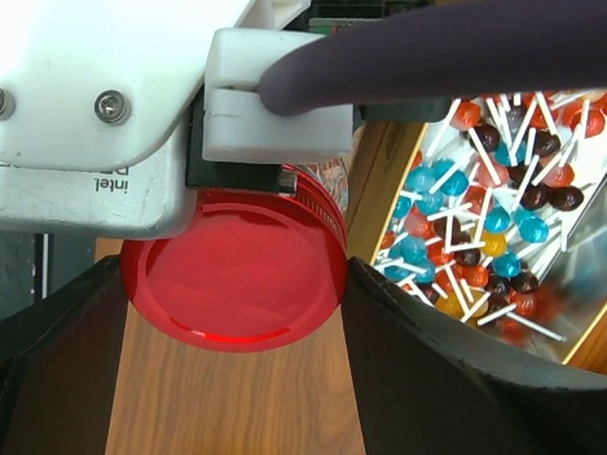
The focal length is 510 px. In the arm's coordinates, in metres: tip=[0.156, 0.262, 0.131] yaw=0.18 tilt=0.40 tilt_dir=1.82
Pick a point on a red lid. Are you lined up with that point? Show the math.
Red lid: pixel (250, 281)
Where the gripper would land: (234, 266)
Offset right in the picture: about 0.004 m
Offset up in the picture: about 0.002 m
Picture right, in the arm's axes = (cos(yaw), sin(yaw)) = (cos(0.18), sin(0.18)) = (0.984, 0.179)
Picture up, in the arm's axes = (-sin(yaw), cos(yaw)) = (-0.179, 0.984)
Move = offset right * picture right + offset up * picture up = 0.004 * (0.984, 0.179) + 0.002 * (-0.179, 0.984) = (0.004, 0.003) m
Goal = tip + move = (0.156, 0.262) + (0.004, 0.003) = (0.160, 0.265) m
Length of the move = sqrt(0.004^2 + 0.003^2) = 0.005 m
Lined up (within 0.02 m)? 0.005 < 0.02, so yes
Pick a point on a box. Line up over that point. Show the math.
Box: pixel (388, 145)
Where the gripper would land: (234, 266)
Offset right in the picture: about 0.070 m
Offset up in the picture: about -0.002 m
Picture right, in the arm's axes = (cos(yaw), sin(yaw)) = (cos(0.18), sin(0.18)) = (0.984, 0.179)
Picture up, in the arm's axes = (-sin(yaw), cos(yaw)) = (-0.179, 0.984)
Move = offset right * picture right + offset up * picture up = 0.070 * (0.984, 0.179) + (-0.002) * (-0.179, 0.984) = (0.069, 0.011) m
Goal = tip + move = (0.156, 0.262) + (0.069, 0.011) = (0.225, 0.273) m
Length of the move = sqrt(0.069^2 + 0.011^2) = 0.070 m
Lined up before the move (within 0.02 m)? 0.070 >= 0.02, so no
